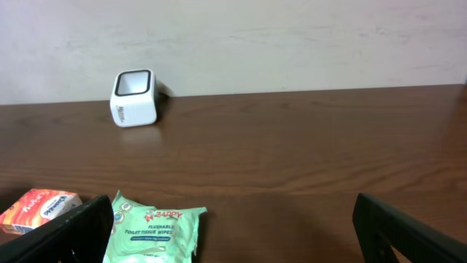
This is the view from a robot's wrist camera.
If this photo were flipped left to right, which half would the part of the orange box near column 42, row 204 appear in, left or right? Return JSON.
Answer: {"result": "right"}
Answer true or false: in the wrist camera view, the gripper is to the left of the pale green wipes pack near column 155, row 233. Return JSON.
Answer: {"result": "false"}
